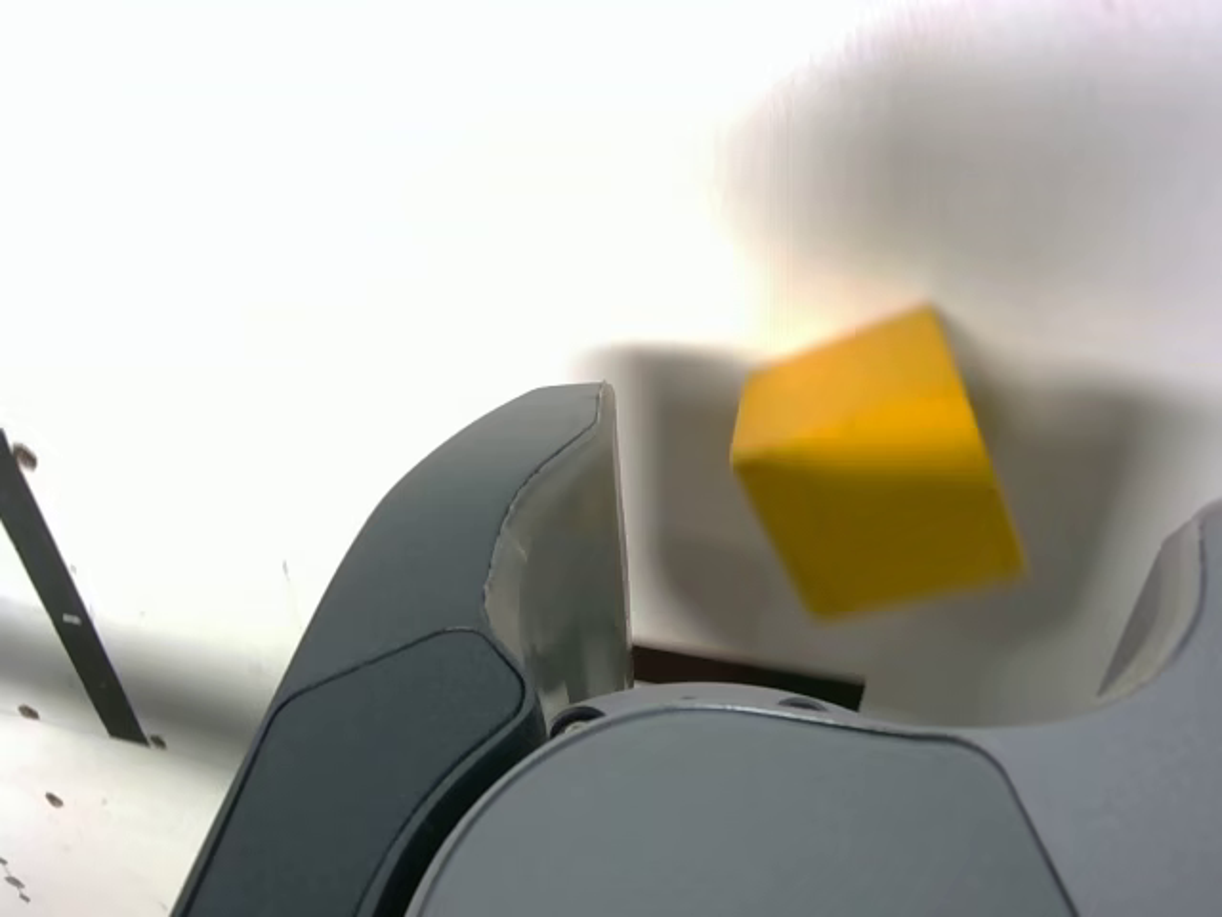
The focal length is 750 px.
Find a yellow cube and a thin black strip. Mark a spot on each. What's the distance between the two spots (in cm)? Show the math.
Yellow cube: pixel (877, 465), depth ≈ 12.9 cm
Thin black strip: pixel (67, 598), depth ≈ 27.0 cm
Offset in the image plane ≈ 24.8 cm
Depth offset = 27.0 − 12.9 = 14.1 cm
Total distance = √(offset in the image plane² + depth offset²) = √(24.8² + 14.1²) = 28.5 cm
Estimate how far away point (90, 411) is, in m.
0.220
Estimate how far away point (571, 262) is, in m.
0.164
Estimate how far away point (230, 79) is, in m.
0.161
